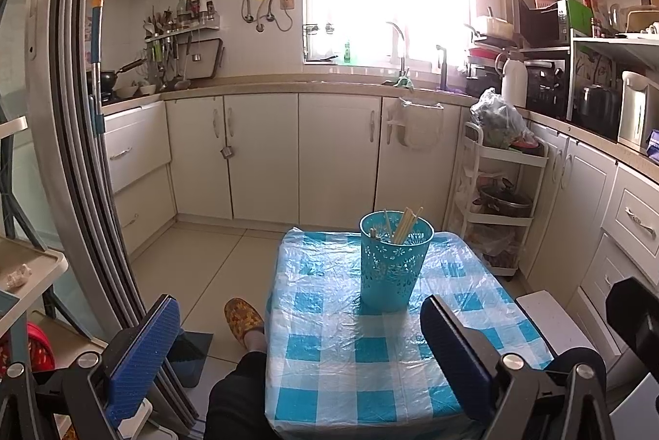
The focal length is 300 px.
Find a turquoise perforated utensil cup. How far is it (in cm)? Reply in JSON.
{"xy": [394, 265], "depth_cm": 47.2}
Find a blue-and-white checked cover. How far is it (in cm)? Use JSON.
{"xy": [349, 350], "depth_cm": 45.1}
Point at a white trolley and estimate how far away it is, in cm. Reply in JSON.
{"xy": [497, 209], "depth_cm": 104.5}
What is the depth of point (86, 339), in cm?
34.6
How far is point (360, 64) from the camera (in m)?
1.666
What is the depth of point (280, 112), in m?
1.320
